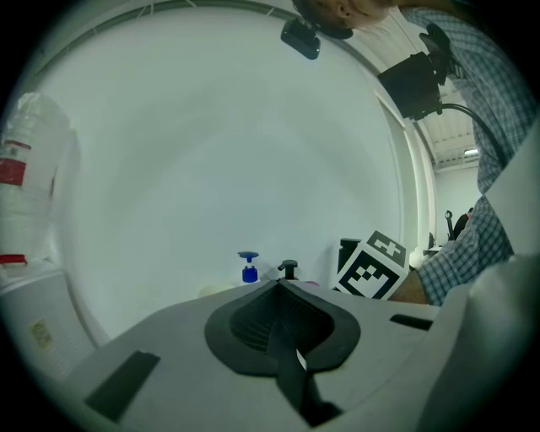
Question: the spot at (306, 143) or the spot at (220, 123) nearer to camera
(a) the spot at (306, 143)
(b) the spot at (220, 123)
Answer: (b)

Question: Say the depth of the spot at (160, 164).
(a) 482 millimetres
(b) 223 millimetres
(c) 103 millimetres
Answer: (b)

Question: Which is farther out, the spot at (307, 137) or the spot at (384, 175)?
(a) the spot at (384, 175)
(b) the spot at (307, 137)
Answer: (a)

